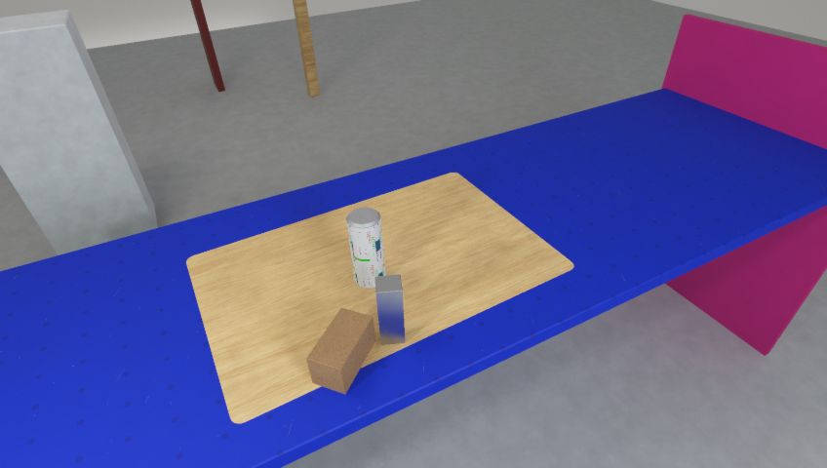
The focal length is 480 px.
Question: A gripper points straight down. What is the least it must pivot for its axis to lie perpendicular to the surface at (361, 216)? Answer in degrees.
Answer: about 0°

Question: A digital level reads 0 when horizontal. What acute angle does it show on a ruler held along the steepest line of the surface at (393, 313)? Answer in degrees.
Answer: about 90°

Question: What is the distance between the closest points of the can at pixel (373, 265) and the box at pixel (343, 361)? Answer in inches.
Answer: about 4 inches

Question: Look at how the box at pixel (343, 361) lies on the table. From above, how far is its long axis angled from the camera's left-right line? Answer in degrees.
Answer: about 69°

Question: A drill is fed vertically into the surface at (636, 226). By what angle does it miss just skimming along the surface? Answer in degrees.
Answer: about 90°

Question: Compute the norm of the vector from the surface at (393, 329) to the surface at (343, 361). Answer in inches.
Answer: about 4 inches

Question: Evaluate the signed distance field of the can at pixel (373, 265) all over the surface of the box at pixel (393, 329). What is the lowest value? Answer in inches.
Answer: about 3 inches

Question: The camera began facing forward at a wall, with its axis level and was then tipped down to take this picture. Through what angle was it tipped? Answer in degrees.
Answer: about 38°

